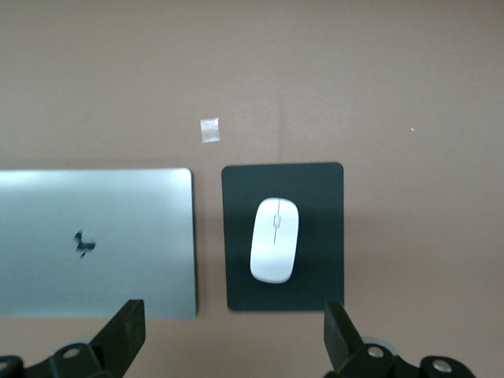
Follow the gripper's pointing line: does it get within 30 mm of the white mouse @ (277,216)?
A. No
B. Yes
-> A.
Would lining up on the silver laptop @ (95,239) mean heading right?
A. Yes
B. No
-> B.
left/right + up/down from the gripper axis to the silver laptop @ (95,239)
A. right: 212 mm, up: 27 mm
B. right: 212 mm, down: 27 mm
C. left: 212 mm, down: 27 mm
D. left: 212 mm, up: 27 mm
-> C.
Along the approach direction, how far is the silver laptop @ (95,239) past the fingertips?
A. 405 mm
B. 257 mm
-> B.
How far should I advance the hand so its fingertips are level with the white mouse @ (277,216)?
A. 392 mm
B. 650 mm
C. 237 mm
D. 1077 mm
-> C.
